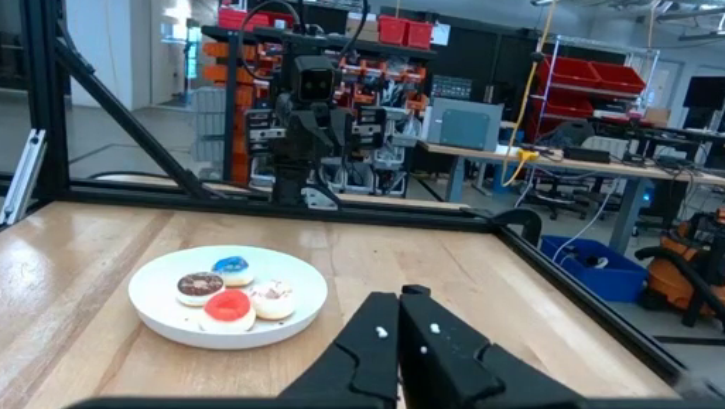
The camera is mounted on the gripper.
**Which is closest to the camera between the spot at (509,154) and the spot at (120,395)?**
the spot at (120,395)

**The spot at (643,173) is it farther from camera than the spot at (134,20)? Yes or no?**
no

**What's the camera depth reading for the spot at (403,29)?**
2.46 m

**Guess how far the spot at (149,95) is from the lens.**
5.03 m

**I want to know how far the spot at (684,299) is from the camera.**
2.53 m

